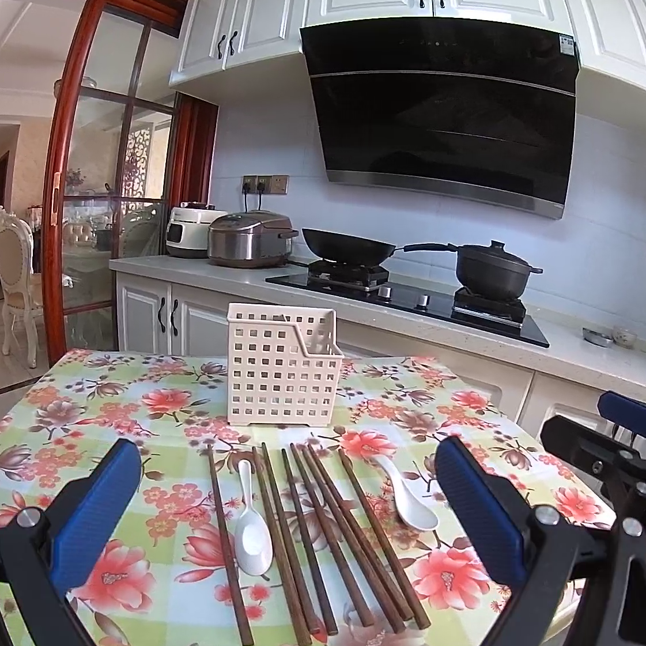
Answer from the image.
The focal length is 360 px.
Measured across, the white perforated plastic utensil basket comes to 141 mm.
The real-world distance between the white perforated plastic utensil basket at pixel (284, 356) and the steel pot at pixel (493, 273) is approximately 703 mm.
